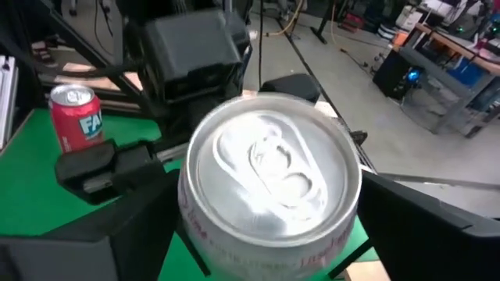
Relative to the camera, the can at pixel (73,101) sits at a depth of 36 centimeters.
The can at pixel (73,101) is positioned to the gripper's left.
